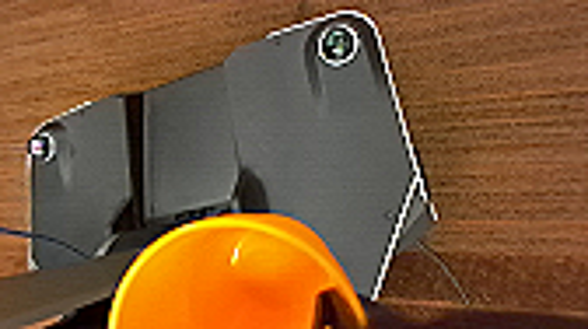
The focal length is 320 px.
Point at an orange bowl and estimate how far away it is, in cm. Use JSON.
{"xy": [229, 274], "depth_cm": 15.0}
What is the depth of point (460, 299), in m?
0.616
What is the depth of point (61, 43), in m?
0.831
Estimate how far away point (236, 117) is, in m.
0.461
